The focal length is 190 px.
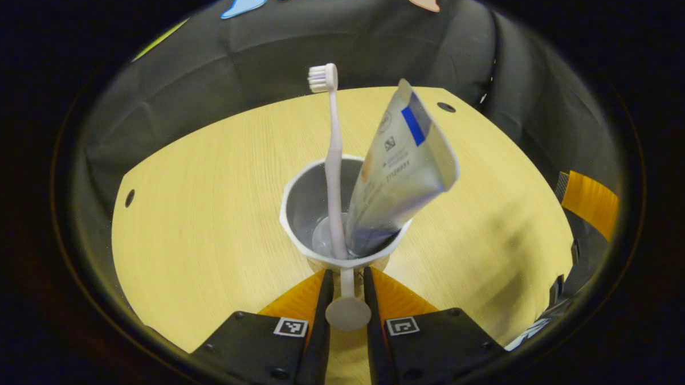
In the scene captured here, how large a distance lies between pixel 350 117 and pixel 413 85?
34.7cm

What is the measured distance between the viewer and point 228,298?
161 mm

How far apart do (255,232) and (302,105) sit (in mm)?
325

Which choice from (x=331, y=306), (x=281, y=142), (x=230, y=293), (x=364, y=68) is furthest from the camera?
(x=364, y=68)

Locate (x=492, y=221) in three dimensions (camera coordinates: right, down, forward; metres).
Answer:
(0.276, 0.063, 0.244)

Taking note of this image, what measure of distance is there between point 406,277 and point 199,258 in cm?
29.0

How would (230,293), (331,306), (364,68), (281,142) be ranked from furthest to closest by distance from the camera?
(364,68)
(281,142)
(230,293)
(331,306)

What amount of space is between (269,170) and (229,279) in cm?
19.5

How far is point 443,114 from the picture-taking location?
38.8 cm

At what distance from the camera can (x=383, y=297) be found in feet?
0.304

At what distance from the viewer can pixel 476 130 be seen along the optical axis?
14.76 inches

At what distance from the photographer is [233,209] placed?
22.6 centimetres

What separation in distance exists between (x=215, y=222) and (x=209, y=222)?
13 mm

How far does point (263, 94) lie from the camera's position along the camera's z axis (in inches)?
15.35

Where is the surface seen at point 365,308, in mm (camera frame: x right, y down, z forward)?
(12, 72, 79)

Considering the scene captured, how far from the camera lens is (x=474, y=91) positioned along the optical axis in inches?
14.77

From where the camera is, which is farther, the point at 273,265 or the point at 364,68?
the point at 364,68

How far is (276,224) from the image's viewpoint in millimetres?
222

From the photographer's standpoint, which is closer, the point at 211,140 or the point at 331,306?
the point at 331,306

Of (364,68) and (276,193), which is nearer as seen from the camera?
(276,193)

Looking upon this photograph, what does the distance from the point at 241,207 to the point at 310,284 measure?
6.98 inches

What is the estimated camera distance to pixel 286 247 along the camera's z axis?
20.6 centimetres

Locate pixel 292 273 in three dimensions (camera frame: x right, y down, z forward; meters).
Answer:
(-0.060, 0.109, 0.189)
